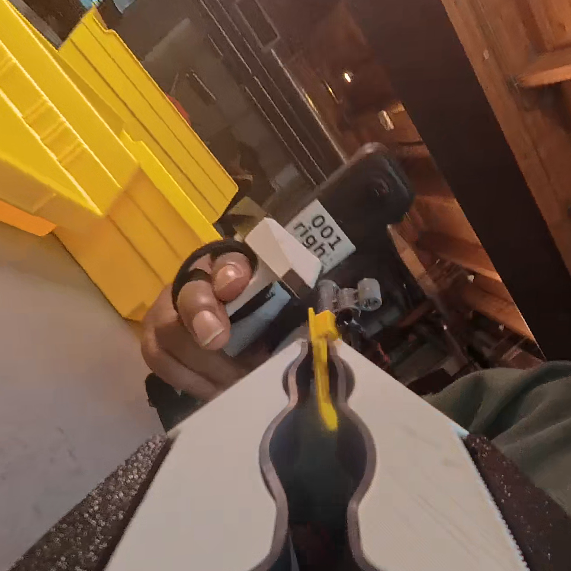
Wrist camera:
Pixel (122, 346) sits 39.7cm from the camera.
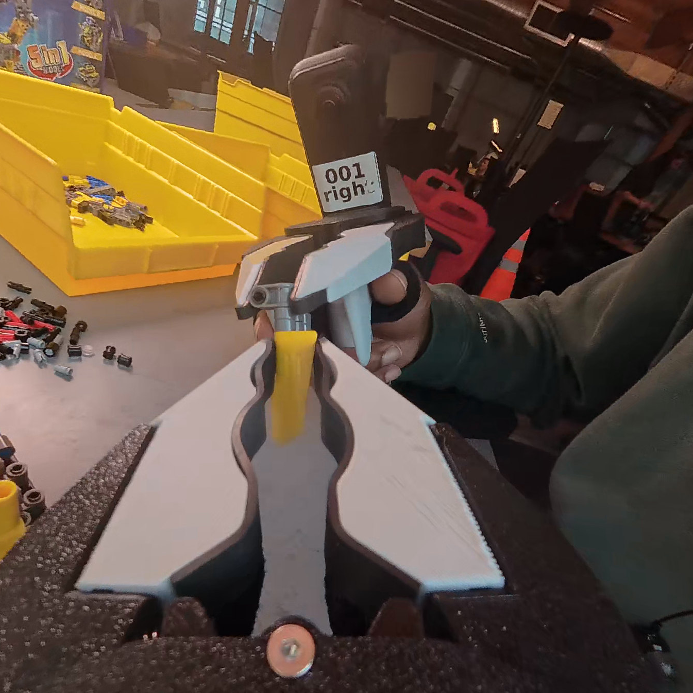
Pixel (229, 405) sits 9.8cm from the camera.
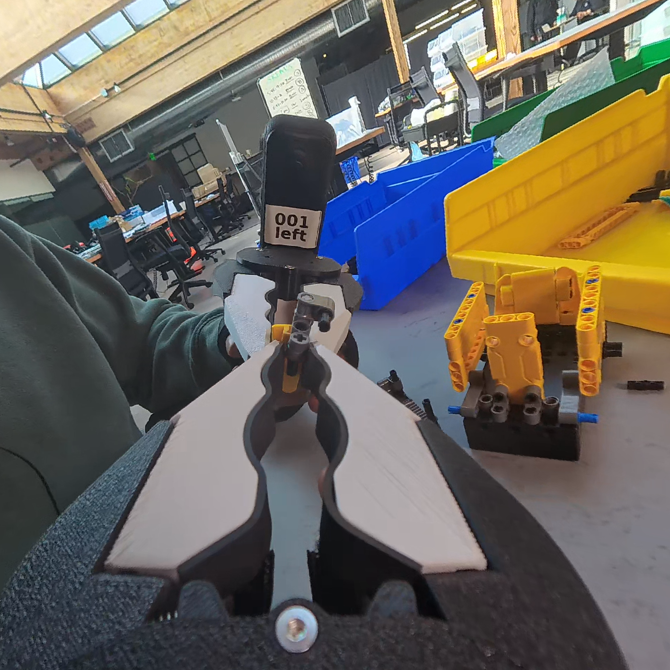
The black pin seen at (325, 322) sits 15.0cm from the camera.
